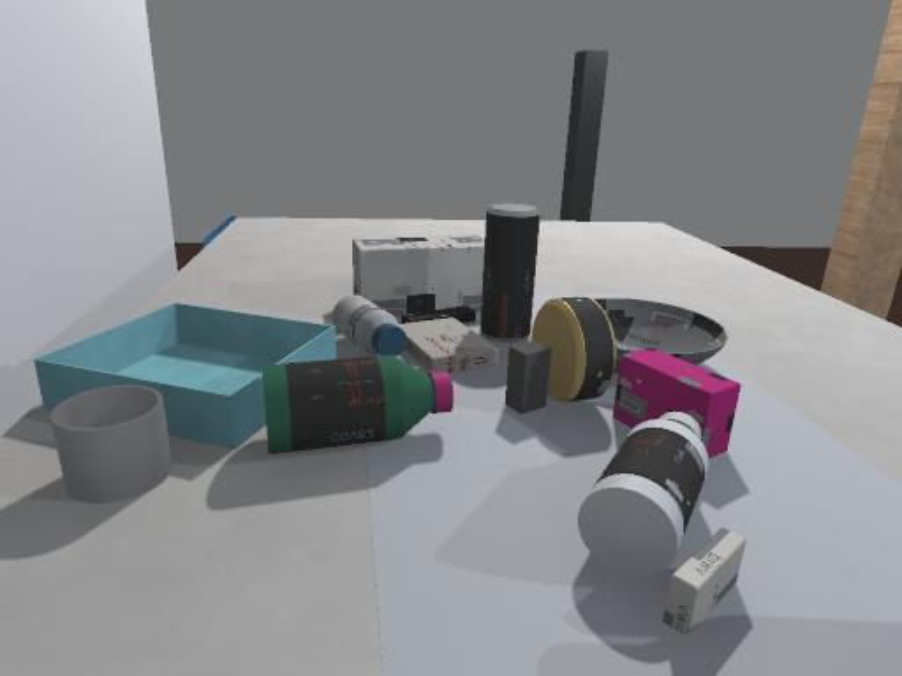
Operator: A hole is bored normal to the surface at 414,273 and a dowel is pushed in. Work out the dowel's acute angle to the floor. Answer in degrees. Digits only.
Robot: 0
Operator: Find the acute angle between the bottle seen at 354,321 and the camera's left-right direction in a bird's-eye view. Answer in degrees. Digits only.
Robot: 57
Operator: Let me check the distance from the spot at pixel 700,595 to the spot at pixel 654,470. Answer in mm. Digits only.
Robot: 66
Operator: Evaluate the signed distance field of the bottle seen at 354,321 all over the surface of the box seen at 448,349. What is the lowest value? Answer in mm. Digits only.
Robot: 6
